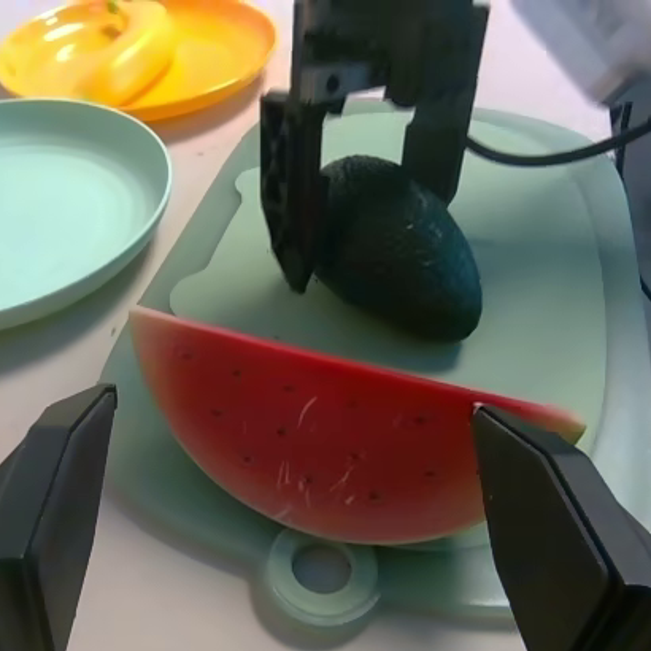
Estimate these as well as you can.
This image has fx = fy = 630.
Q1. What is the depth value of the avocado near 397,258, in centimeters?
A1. It's about 24.8cm away.

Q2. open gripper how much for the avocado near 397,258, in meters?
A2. 0.068m wide.

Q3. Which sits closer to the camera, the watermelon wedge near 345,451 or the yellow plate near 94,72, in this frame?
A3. The watermelon wedge is closer.

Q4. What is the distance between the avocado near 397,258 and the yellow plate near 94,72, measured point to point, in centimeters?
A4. It comes to 28.3cm.

